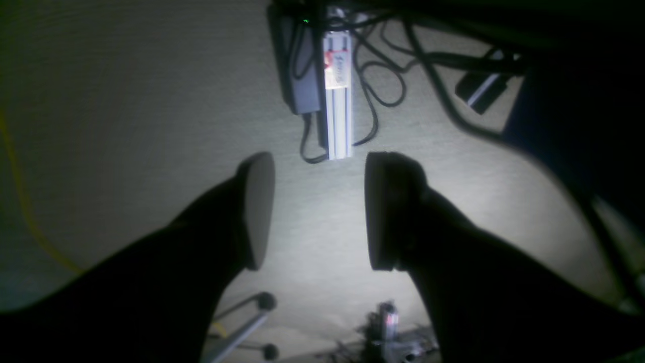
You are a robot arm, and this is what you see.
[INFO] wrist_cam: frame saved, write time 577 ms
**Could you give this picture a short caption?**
Gripper above a dim grey surface

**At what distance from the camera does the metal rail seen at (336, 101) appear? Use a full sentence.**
The metal rail seen at (336, 101) has a depth from the camera of 61.3 centimeters.

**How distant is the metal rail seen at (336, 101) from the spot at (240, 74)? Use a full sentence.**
The distance separating the spot at (240, 74) and the metal rail seen at (336, 101) is roughly 21.6 centimeters.

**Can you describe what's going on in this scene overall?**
Two dark gripper fingers reach in over a mostly bare grey surface in dim light. Black cables and a pale striped strip with a small label sit near the top, and a thin yellow line curves along the left. Some blurry metallic and dark parts show along the bottom edge.

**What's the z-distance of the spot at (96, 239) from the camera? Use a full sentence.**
The camera is separated from the spot at (96, 239) by 75.2 centimeters.

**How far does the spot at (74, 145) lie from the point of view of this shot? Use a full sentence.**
The z-distance from the camera to the spot at (74, 145) is 60.7 centimeters.

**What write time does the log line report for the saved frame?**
577 ms

